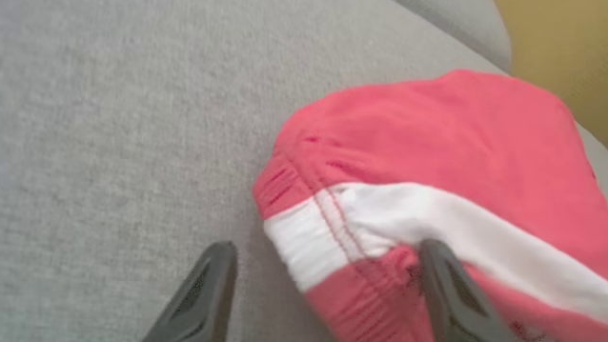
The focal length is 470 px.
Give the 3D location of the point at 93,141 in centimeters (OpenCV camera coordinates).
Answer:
(-6.3, -0.9, 14.3)

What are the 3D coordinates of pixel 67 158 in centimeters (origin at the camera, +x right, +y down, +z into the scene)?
(-6.7, -0.3, 13.6)

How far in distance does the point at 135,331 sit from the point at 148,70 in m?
0.094

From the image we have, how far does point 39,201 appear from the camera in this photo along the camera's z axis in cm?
12.5

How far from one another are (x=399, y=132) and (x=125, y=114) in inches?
3.86

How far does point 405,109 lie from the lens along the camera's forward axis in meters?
0.203

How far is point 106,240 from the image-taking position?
0.420 feet

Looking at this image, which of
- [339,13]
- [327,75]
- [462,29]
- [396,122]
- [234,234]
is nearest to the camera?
[234,234]

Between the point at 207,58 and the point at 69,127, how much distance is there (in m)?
0.069

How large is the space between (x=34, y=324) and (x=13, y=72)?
0.076 metres

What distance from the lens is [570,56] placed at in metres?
0.684

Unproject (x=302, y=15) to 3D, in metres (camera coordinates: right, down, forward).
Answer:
(0.000, -0.085, 0.266)

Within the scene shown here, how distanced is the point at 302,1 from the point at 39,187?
19.5cm

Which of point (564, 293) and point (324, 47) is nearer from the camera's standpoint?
point (564, 293)

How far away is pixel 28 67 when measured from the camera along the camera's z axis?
146mm

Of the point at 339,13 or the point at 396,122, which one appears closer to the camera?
the point at 396,122

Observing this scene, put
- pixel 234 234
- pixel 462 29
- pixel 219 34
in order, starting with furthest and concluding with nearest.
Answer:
pixel 462 29 > pixel 219 34 > pixel 234 234

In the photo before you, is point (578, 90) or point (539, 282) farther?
point (578, 90)

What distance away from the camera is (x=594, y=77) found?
66.6 centimetres

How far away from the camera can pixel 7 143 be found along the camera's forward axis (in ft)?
0.422

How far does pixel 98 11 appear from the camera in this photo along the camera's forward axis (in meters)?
0.176

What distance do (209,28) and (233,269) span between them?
137 mm

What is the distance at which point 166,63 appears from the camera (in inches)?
7.07
